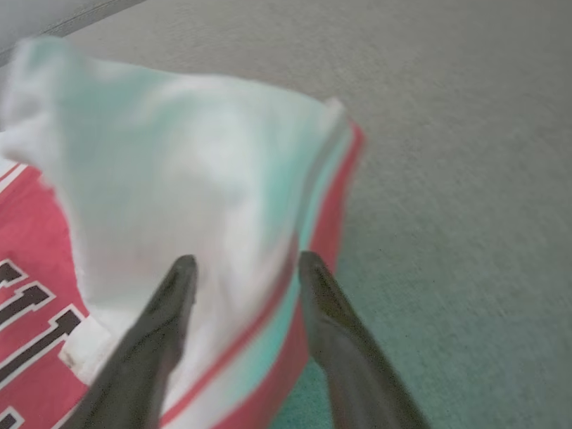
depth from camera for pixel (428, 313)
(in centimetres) About 14.3 cm
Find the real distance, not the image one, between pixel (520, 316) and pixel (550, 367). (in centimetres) About 1.9 cm
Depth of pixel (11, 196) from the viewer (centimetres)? About 18.5 cm
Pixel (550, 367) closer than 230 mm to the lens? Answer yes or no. Yes
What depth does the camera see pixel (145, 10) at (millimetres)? About 322 mm
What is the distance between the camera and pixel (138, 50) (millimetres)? About 273 mm
